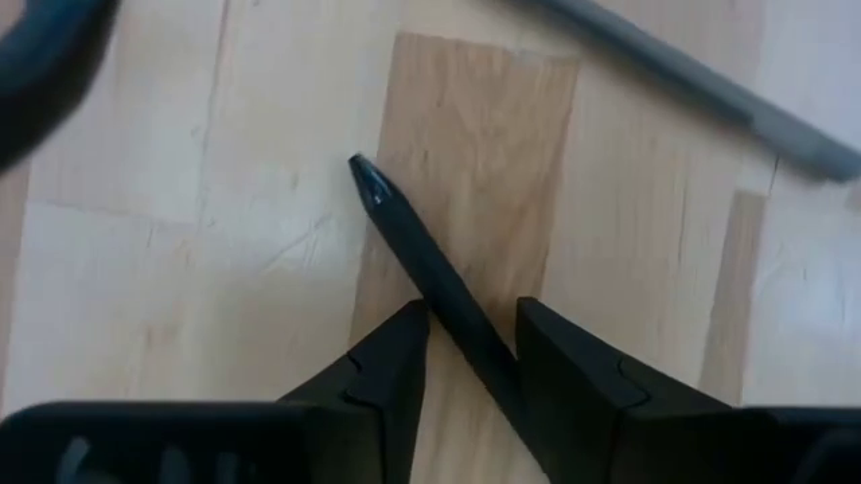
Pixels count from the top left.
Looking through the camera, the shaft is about 9.2cm away.
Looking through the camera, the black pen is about 9.0cm away.
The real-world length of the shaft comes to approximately 6.6cm.
